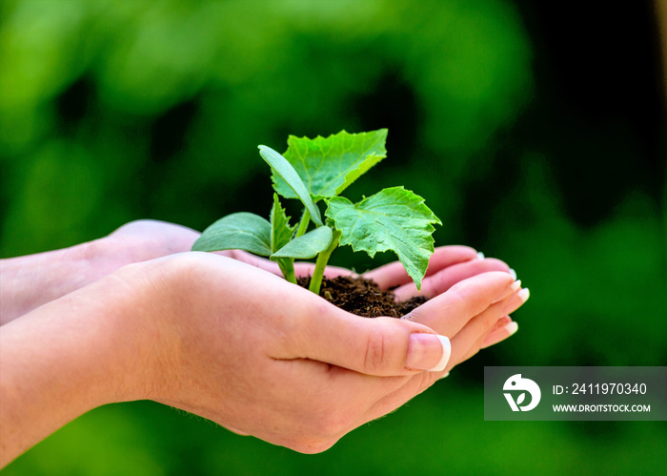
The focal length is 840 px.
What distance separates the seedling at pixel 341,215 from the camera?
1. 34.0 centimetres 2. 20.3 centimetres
1

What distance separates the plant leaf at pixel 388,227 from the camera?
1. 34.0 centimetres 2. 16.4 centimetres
1

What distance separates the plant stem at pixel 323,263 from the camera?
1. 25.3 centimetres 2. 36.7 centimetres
2

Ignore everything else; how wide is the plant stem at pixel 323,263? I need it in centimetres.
0.5 centimetres.

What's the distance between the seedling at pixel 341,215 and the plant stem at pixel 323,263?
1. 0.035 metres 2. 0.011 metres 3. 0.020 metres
1

